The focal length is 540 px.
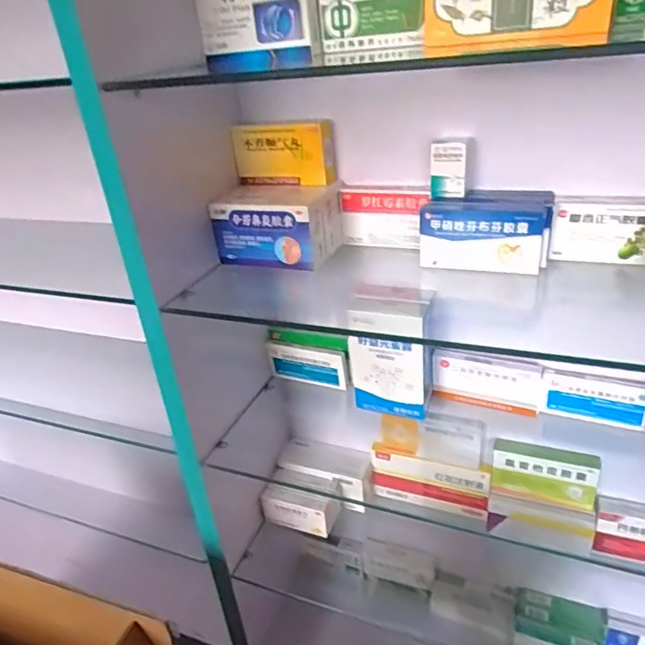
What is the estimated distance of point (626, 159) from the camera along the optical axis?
26.32 inches

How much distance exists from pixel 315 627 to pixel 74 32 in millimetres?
940

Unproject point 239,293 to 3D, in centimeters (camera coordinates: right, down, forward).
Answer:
(-11.0, -3.8, 70.6)

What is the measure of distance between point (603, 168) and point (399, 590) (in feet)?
2.686

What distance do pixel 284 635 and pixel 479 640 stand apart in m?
0.334

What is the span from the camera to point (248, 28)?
59.9 centimetres

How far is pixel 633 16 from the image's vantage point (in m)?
0.468

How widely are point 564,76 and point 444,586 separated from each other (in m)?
0.834

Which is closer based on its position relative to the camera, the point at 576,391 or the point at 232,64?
the point at 232,64

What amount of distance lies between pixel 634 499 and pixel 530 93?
0.561 metres

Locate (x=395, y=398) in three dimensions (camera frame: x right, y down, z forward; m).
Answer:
(0.101, 0.104, 0.734)

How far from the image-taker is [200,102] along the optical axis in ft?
2.011

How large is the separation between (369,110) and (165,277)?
0.356 m

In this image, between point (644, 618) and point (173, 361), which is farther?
point (644, 618)

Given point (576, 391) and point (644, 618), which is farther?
point (644, 618)

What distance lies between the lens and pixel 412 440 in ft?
2.716

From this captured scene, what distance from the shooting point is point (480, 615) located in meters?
0.924

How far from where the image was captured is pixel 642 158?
2.167ft

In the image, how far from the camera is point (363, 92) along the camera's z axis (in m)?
0.711

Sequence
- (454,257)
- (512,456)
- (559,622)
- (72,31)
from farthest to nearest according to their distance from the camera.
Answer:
(559,622) > (512,456) > (454,257) > (72,31)

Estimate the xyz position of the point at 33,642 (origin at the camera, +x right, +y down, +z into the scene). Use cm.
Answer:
(-47.9, 53.1, 89.0)

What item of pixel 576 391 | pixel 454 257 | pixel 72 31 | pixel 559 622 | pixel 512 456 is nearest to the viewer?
pixel 72 31

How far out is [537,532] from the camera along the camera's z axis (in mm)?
809
